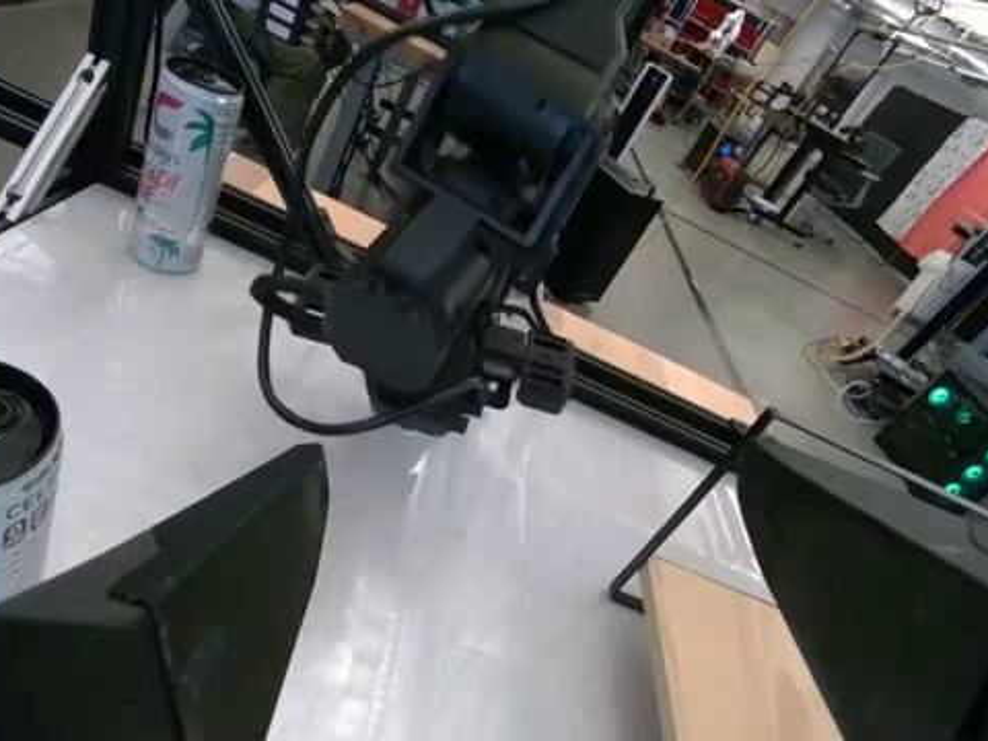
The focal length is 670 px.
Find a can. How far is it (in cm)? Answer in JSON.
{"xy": [200, 93], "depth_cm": 45.5}
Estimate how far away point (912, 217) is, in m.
4.466
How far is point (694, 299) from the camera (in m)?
3.601
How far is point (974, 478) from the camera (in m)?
2.830
